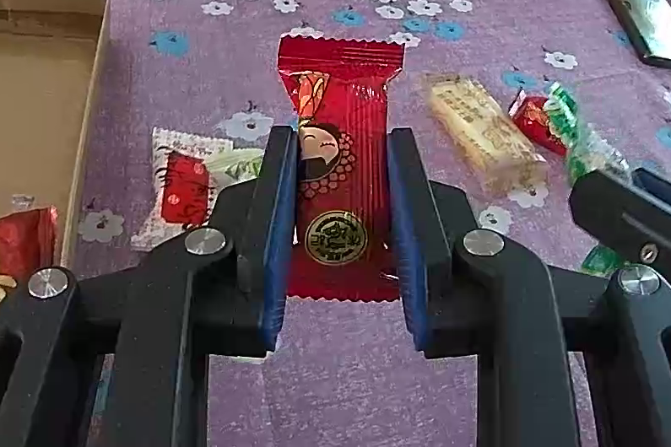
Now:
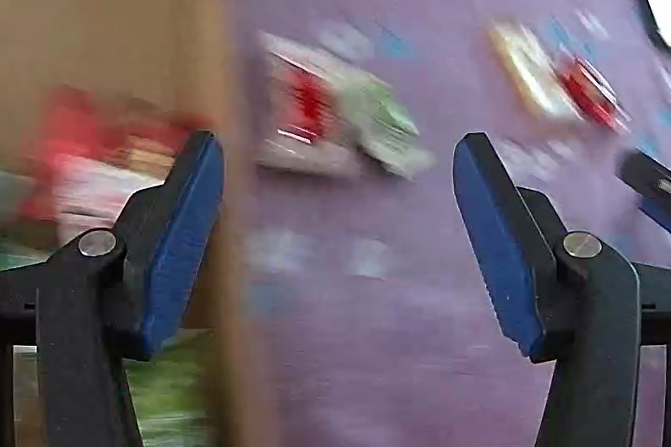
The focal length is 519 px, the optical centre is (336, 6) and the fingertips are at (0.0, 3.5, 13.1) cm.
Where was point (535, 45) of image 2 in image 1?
[479, 92]
